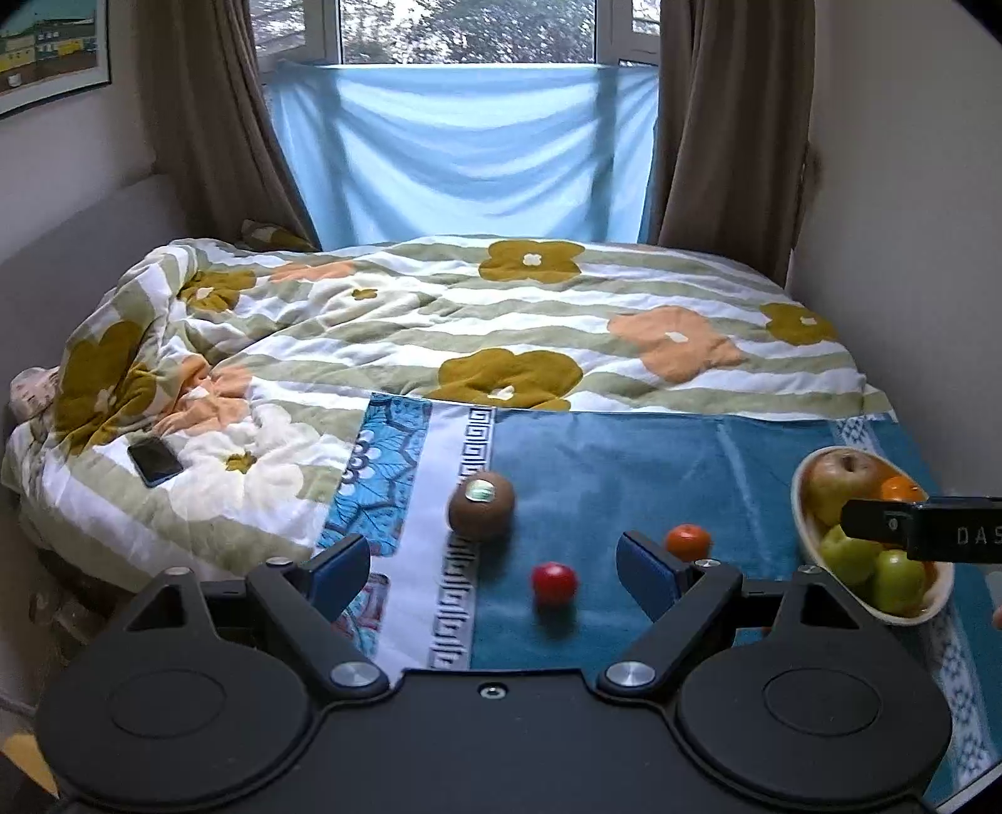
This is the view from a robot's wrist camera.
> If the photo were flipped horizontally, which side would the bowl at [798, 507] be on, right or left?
left
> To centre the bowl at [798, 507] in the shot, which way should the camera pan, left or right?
right
